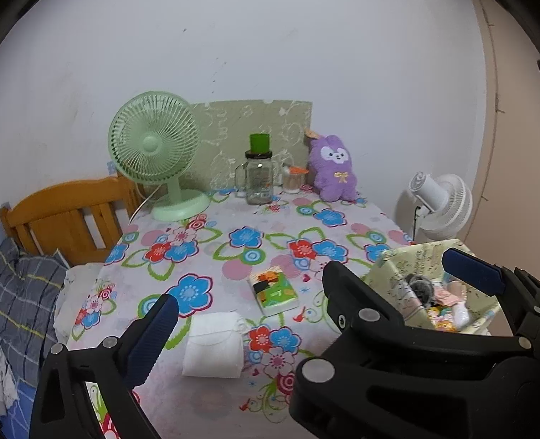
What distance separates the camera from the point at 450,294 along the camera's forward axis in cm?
23.9

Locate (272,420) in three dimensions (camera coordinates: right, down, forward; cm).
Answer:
(0.4, 21.0, 15.9)

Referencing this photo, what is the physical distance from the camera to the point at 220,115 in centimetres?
59.6

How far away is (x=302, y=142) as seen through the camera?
2.231 feet

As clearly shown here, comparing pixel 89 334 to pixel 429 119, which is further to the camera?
pixel 429 119

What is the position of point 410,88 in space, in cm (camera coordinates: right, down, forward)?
(54.5, -52.3, 61.6)

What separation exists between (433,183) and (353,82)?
460 mm

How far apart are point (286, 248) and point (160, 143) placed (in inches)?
13.25

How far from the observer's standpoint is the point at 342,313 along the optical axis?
6.9 centimetres

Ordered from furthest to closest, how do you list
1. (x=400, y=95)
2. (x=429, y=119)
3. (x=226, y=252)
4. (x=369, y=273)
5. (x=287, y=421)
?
(x=429, y=119) > (x=400, y=95) > (x=226, y=252) > (x=369, y=273) > (x=287, y=421)

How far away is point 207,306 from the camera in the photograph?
0.301 m

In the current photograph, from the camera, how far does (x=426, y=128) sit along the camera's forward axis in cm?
70.6

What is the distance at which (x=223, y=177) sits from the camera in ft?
2.269

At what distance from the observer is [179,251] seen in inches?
16.45

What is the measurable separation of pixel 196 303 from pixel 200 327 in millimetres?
63

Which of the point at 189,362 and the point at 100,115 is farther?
the point at 100,115

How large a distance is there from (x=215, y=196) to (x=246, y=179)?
0.138 meters

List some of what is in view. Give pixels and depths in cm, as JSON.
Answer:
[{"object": "green tissue pack", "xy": [272, 292], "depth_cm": 29.8}, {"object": "floral table", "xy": [207, 405], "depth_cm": 17.0}, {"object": "folded white cloth", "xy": [214, 345], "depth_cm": 23.1}]
